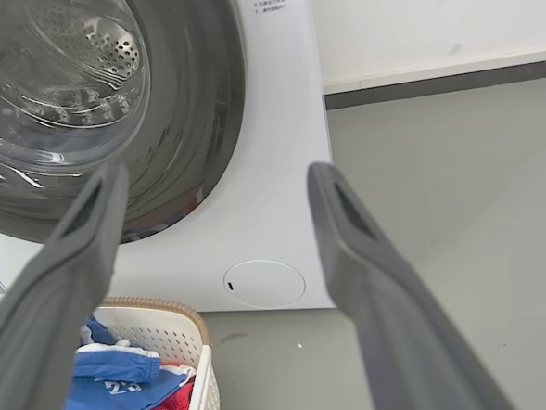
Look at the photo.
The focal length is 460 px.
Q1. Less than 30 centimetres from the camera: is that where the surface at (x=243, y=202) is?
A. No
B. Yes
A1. A

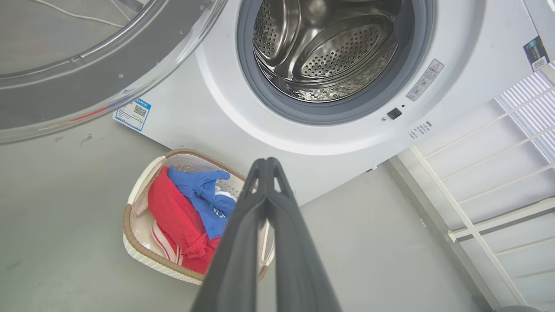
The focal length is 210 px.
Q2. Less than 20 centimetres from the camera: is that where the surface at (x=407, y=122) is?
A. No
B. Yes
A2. A

